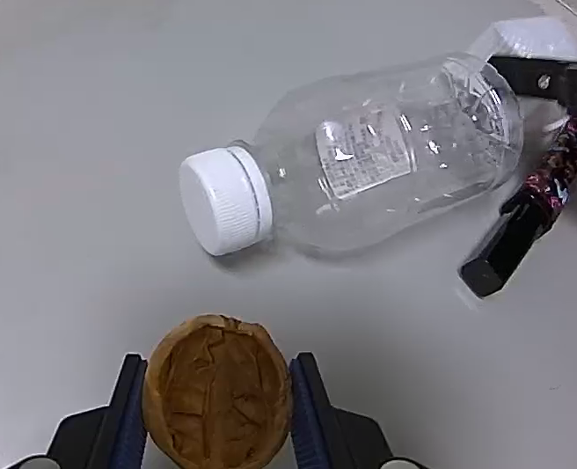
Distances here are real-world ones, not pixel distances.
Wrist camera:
Operator: Straight-line distance, the point at (x=339, y=124) to the point at (x=194, y=54)? Round it. Use a full sentence.
Robot: The 3D distance between the point at (x=339, y=124) and the point at (x=194, y=54) comes to 10 centimeters.
Operator: Please give distance of the point at (x=106, y=321) from the point at (x=410, y=326). Round it. Use a full sentence.
Robot: Measured in 3D, the distance from the point at (x=106, y=321) to the point at (x=410, y=326) is 11 centimeters.
Operator: how far is it the point at (x=291, y=314) to the point at (x=46, y=416)
Round it. Use a full sentence.
Robot: The estimated distance from the point at (x=46, y=416) to the point at (x=291, y=314) is 9 centimeters.
Operator: distance camera the point at (x=447, y=370)
Round it. Use a full sentence.
Robot: The depth of the point at (x=447, y=370) is 19 centimeters.
Operator: is the point at (x=46, y=416) closer than 8 centimeters to the camera
Robot: no
